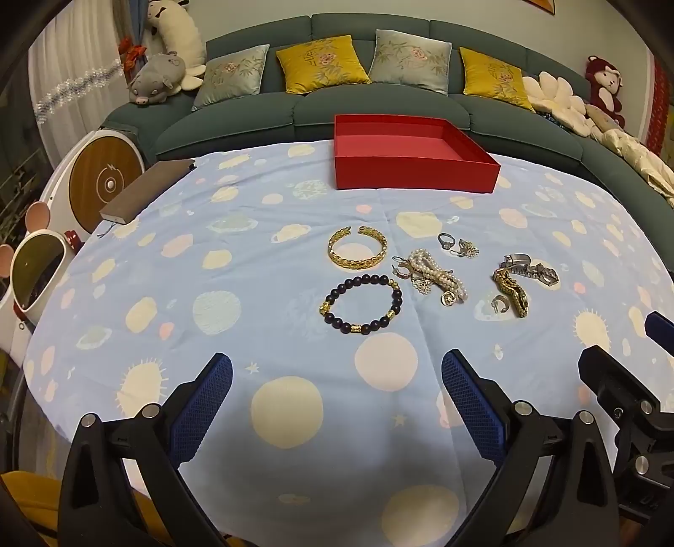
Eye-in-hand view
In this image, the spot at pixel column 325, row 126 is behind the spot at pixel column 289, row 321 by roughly 64.7cm.
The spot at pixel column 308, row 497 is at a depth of 12.2cm.
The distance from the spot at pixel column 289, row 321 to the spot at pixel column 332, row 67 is 130.6cm.
